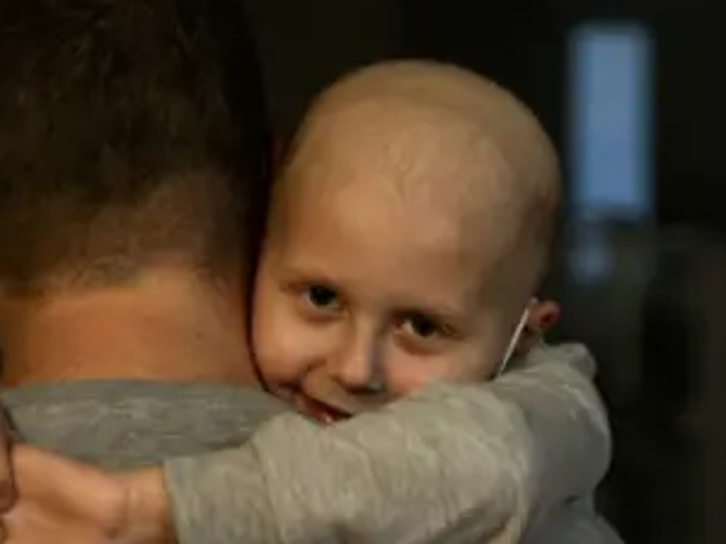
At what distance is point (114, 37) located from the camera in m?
0.84

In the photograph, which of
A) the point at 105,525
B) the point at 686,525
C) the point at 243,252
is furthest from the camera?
the point at 686,525

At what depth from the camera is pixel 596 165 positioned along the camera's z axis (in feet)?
10.8

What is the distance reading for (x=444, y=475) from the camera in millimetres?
750

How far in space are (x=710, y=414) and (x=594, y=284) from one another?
27cm

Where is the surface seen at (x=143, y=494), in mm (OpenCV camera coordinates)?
(-80, 81, 745)

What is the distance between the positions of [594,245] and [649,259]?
90 mm

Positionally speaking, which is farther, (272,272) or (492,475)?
(272,272)

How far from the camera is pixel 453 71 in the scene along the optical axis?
0.97m

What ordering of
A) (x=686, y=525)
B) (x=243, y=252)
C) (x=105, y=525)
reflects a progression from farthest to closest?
(x=686, y=525) > (x=243, y=252) > (x=105, y=525)

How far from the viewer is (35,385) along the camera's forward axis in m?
0.81

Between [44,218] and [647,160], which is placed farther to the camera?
[647,160]

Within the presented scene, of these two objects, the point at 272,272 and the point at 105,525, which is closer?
the point at 105,525

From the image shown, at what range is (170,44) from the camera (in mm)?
842

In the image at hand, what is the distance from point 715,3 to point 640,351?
0.59 meters

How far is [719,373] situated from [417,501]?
7.99 feet

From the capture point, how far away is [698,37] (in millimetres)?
3237

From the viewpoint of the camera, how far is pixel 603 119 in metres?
3.29

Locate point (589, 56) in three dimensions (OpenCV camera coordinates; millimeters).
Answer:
(368, -350, 3291)

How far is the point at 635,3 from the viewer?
3.26m

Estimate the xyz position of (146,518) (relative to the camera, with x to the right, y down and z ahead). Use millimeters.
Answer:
(-79, 90, 742)

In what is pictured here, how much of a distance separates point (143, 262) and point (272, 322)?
9 cm

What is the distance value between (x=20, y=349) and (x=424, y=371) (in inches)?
7.5
